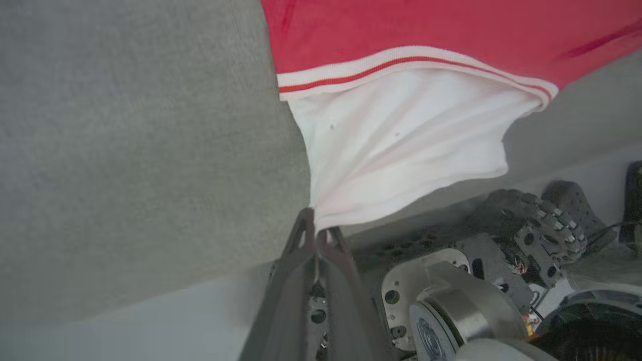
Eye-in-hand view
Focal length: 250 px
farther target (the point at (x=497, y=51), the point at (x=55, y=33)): The point at (x=497, y=51).
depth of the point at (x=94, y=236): 17.1 cm.
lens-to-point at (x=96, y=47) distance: 15.2 cm.
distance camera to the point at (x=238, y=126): 16.9 cm.
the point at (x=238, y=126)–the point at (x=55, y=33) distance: 13.2 cm.
